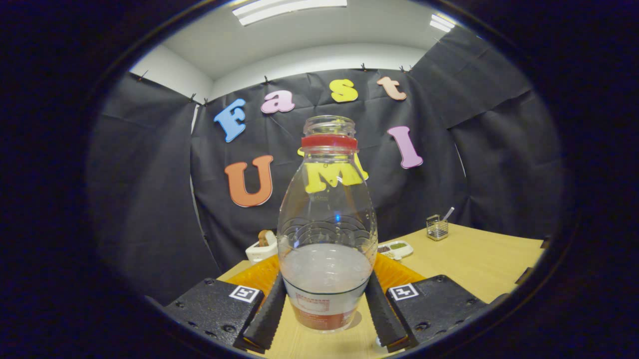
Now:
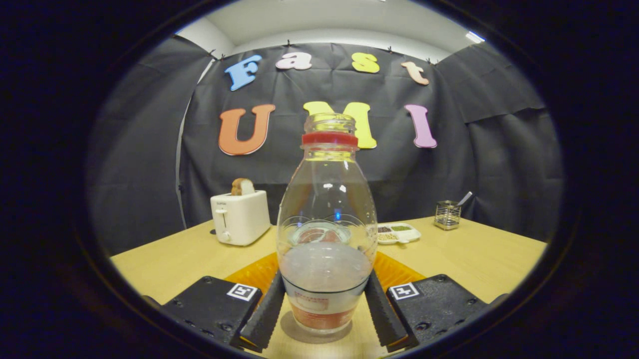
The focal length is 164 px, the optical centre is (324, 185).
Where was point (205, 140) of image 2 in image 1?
[218, 195]
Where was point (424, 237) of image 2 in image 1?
[416, 251]
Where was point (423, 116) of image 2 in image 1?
[406, 137]
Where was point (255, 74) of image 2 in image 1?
[245, 122]
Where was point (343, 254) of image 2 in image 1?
moved
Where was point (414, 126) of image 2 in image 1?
[399, 149]
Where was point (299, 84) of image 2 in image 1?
[288, 128]
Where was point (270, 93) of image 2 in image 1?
[264, 142]
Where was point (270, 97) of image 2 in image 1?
[266, 147]
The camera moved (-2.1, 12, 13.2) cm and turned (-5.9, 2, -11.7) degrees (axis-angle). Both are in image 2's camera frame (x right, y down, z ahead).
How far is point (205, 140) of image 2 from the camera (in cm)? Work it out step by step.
Match in image 1: (218, 195)
Lens distortion: too large to triangulate
Depth by eye: about 67.1 cm
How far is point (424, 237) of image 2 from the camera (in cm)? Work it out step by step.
Match in image 1: (416, 251)
Lens distortion: too large to triangulate
Depth by eye: about 38.5 cm
